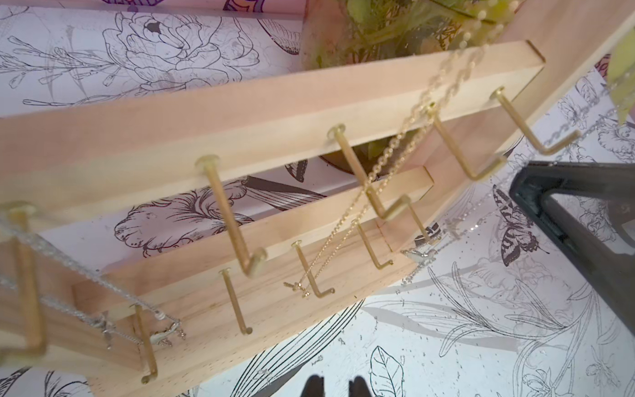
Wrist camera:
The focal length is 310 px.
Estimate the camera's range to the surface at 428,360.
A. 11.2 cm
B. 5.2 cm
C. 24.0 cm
C
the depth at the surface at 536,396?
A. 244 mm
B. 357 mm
A
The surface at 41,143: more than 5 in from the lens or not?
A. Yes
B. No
B
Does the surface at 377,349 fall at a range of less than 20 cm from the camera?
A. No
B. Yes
A
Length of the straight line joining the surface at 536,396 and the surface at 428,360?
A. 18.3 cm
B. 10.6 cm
B
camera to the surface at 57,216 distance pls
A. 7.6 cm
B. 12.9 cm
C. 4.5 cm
A
